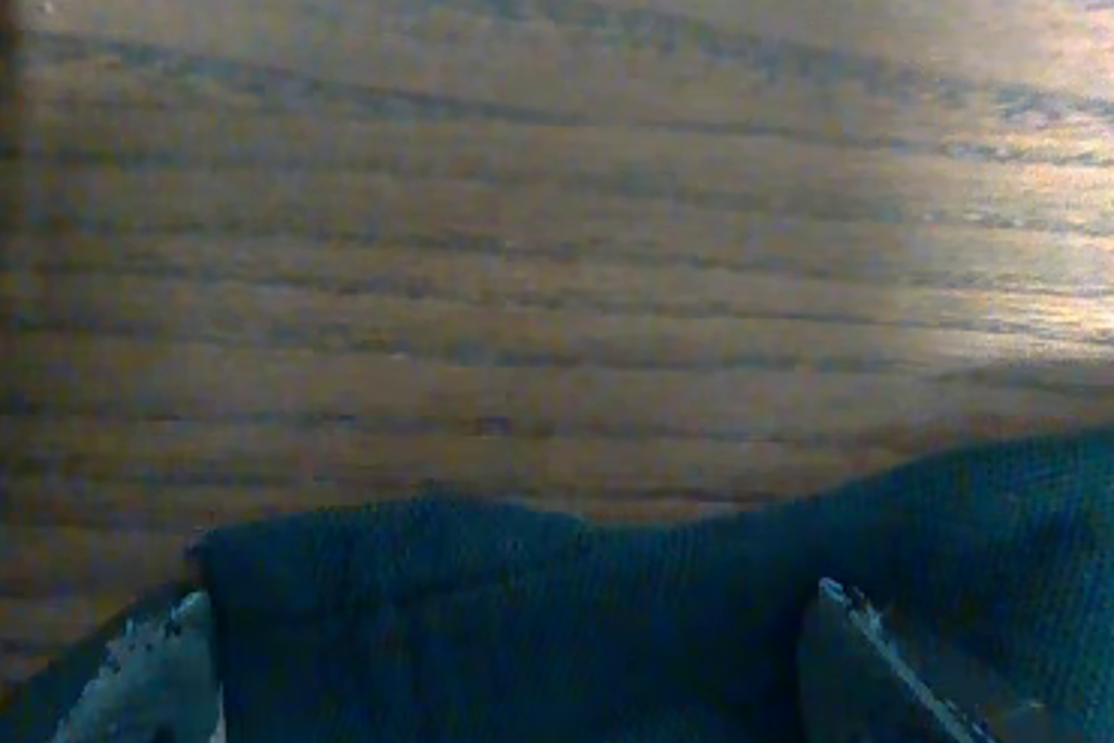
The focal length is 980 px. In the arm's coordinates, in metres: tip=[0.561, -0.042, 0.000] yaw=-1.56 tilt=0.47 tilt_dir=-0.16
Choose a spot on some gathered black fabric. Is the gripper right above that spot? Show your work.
Gathered black fabric: at (501, 663)
Going straight down, the gripper lands at: (501, 621)
Error right in the picture ≈ 0.000 m
Error up in the picture ≈ -0.005 m
Picture right, in the arm's axes = (cos(yaw), sin(yaw)) = (cos(-1.56), sin(-1.56)) = (0.011, -1.000)
Picture up, in the arm's axes = (-sin(yaw), cos(yaw)) = (1.000, 0.011)
Move = error right × picture right + error up × picture up = 0.000 × (0.011, -1.000) + (-0.005) × (1.000, 0.011) = (-0.005, 0.000) m
Target = tip + move = (0.561, -0.042) + (-0.005, 0.000) = (0.556, -0.042) m
Distance to move = √((-0.005)² + 0.000²) = 0.005 m
Lined up (within 0.02 m)? 0.005 < 0.02, so yes
